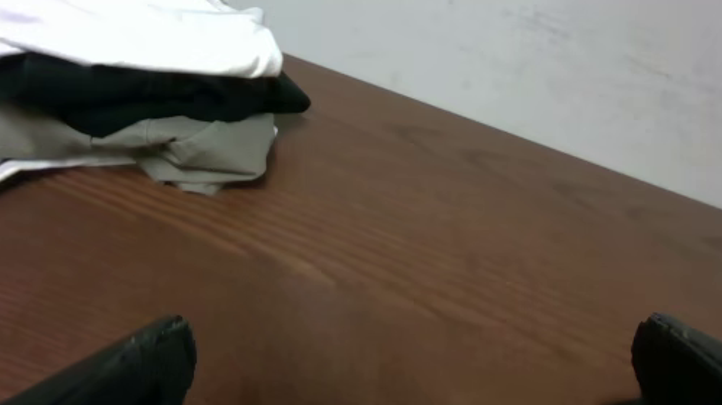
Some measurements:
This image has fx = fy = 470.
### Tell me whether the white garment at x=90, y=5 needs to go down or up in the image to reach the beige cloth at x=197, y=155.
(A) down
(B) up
A

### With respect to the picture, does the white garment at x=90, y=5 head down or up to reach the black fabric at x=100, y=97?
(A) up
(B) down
B

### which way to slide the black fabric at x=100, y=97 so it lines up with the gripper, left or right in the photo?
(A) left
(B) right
B

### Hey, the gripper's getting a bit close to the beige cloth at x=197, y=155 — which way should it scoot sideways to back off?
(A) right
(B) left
A

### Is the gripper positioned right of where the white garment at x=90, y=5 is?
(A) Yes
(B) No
A

